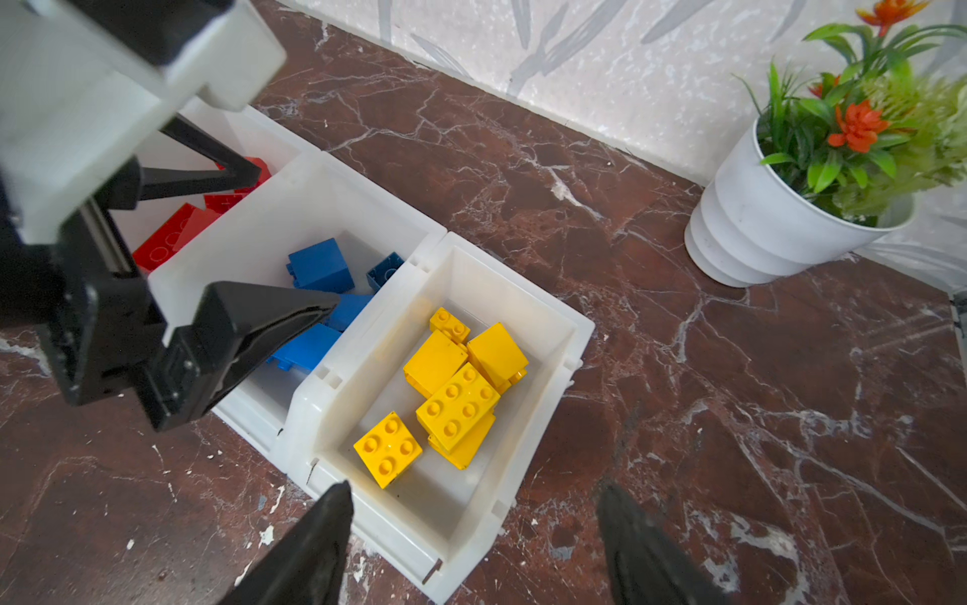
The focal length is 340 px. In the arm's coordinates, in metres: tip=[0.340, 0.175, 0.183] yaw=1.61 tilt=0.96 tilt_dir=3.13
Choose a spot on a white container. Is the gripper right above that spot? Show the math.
White container: pixel (434, 518)
Spot straight below the gripper: (448, 500)
Error right in the picture ≈ -0.009 m
Error up in the picture ≈ -0.011 m
Picture right, in the arm's axes = (cos(yaw), sin(yaw)) = (cos(1.61), sin(1.61)) = (-0.039, 0.999)
Picture up, in the arm's axes = (-sin(yaw), cos(yaw)) = (-0.999, -0.039)
Move = error right · picture right + error up · picture up = -0.009 · (-0.039, 0.999) + (-0.011) · (-0.999, -0.039) = (0.011, -0.009) m
Goal = tip + move = (0.340, 0.175) + (0.011, -0.009) = (0.351, 0.166) m
Distance to move = √(0.011² + (-0.009)²) = 0.014 m
Lined up (within 0.02 m)? 0.014 < 0.02, so yes
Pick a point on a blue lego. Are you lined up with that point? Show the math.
Blue lego: pixel (317, 267)
Spot straight below the gripper: (448, 500)
Error right in the picture ≈ -0.110 m
Error up in the picture ≈ 0.155 m
Picture right, in the arm's axes = (cos(yaw), sin(yaw)) = (cos(1.61), sin(1.61)) = (-0.039, 0.999)
Picture up, in the arm's axes = (-sin(yaw), cos(yaw)) = (-0.999, -0.039)
Move = error right · picture right + error up · picture up = -0.110 · (-0.039, 0.999) + 0.155 · (-0.999, -0.039) = (-0.151, -0.116) m
Goal = tip + move = (0.340, 0.175) + (-0.151, -0.116) = (0.189, 0.059) m
Distance to move = √((-0.151)² + (-0.116)²) = 0.190 m
Lined up (within 0.02 m)? 0.190 ≥ 0.02, so no
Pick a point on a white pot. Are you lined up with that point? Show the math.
White pot: pixel (757, 234)
Spot straight below the gripper: (448, 500)
Error right in the picture ≈ 0.253 m
Error up in the picture ≈ 0.181 m
Picture right, in the arm's axes = (cos(yaw), sin(yaw)) = (cos(1.61), sin(1.61)) = (-0.039, 0.999)
Picture up, in the arm's axes = (-sin(yaw), cos(yaw)) = (-0.999, -0.039)
Move = error right · picture right + error up · picture up = 0.253 · (-0.039, 0.999) + 0.181 · (-0.999, -0.039) = (-0.191, 0.246) m
Goal = tip + move = (0.340, 0.175) + (-0.191, 0.246) = (0.149, 0.421) m
Distance to move = √((-0.191)² + 0.246²) = 0.311 m
Lined up (within 0.02 m)? 0.311 ≥ 0.02, so no
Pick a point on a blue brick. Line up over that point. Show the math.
Blue brick: pixel (303, 351)
Spot straight below the gripper: (448, 500)
Error right in the picture ≈ -0.107 m
Error up in the picture ≈ 0.089 m
Picture right, in the arm's axes = (cos(yaw), sin(yaw)) = (cos(1.61), sin(1.61)) = (-0.039, 0.999)
Picture up, in the arm's axes = (-sin(yaw), cos(yaw)) = (-0.999, -0.039)
Move = error right · picture right + error up · picture up = -0.107 · (-0.039, 0.999) + 0.089 · (-0.999, -0.039) = (-0.085, -0.110) m
Goal = tip + move = (0.340, 0.175) + (-0.085, -0.110) = (0.255, 0.065) m
Distance to move = √((-0.085)² + (-0.110)²) = 0.139 m
Lined up to begin with (within 0.02 m)? 0.139 ≥ 0.02, so no
